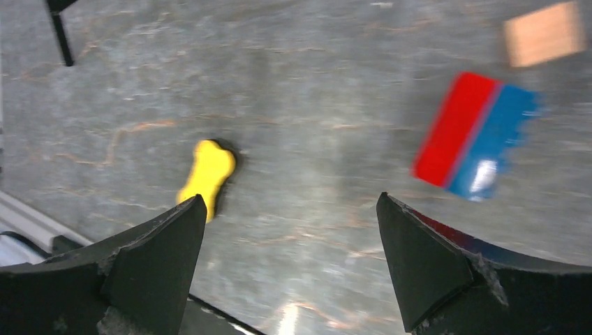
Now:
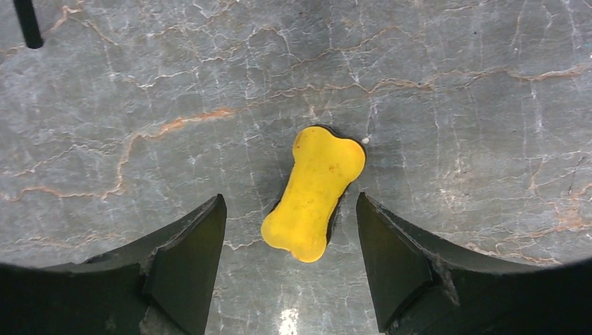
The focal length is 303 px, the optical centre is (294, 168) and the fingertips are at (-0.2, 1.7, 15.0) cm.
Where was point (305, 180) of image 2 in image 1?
[201, 172]
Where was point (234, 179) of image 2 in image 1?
[171, 165]
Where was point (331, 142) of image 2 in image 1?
[216, 151]
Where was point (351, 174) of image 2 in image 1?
[226, 172]
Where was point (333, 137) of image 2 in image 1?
[217, 148]
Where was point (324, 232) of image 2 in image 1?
[212, 206]
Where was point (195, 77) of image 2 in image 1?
[155, 98]
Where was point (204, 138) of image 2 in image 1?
[157, 137]
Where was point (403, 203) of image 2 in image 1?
[262, 195]
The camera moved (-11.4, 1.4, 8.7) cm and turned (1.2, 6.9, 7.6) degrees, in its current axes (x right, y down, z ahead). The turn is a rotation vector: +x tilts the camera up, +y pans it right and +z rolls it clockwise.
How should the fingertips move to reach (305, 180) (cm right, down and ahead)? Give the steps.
Match in image 1: (201, 172)
Lens distortion: small
Corrected for the turn = (201, 172) rotated by (-1.2, -6.9, -7.6) degrees = (161, 194)
Parallax in x = 161 - 305 = -144 px
Pixels from centre = 161 - 294 = -133 px
Depth = (focal length * move right - pixels from centre * move ahead) / parallax = (303 * (-11.4) - (-133) * 8.7) / (-144) = (-3454.2 - (-1157.1)) / (-144) = -2297.1 / (-144) = 16.0 cm
Right of the camera = (x - centre x) * depth / focal length = (305 - 294) * 16.0 / 303 = 0.6 cm
Down from the camera = (y - centre y) * depth / focal length = (180 - 168) * 16.0 / 303 = 0.6 cm
From the fingertips = (right, down, depth) - fingertips = (0.6, 0.6, 16.0) - (-0.2, 1.7, 15.0) = (0.8, -1.1, 1.0) cm
Would the fingertips close on that exact spot? maybe
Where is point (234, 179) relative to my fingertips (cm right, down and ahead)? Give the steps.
Match in image 1: (171, 165)
Lens distortion: small
Corrected for the turn = (171, 165) rotated by (-1.2, -6.9, -7.6) degrees = (127, 191)
Parallax in x = 127 - 234 = -107 px
Pixels from centre = 127 - 294 = -167 px
Depth = (focal length * move right - pixels from centre * move ahead) / parallax = (303 * (-11.4) - (-167) * 8.7) / (-107) = (-3454.2 - (-1452.9)) / (-107) = -2001.3 / (-107) = 18.7 cm
Right of the camera = (x - centre x) * depth / focal length = (234 - 294) * 18.7 / 303 = -3.7 cm
Down from the camera = (y - centre y) * depth / focal length = (179 - 168) * 18.7 / 303 = 0.7 cm
From the fingertips = (right, down, depth) - fingertips = (-3.7, 0.7, 18.7) - (-0.2, 1.7, 15.0) = (-3.5, -1.0, 3.7) cm
Would the fingertips close on that exact spot? no
